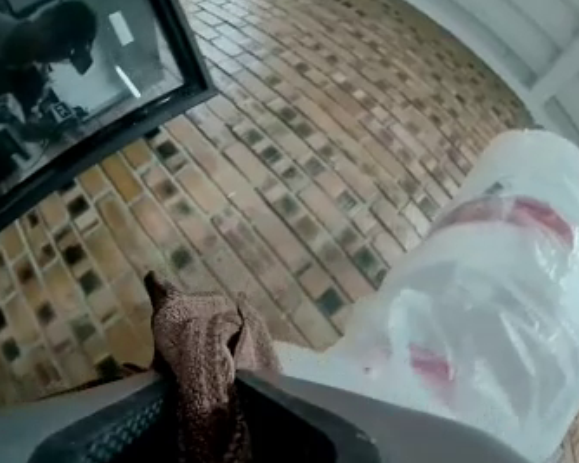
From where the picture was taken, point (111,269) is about 0.42 metres away.
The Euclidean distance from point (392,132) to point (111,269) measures 0.78 metres.
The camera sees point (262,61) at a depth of 0.70 metres.
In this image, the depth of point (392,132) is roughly 0.72 metres.
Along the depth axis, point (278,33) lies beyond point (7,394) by 0.51 metres.
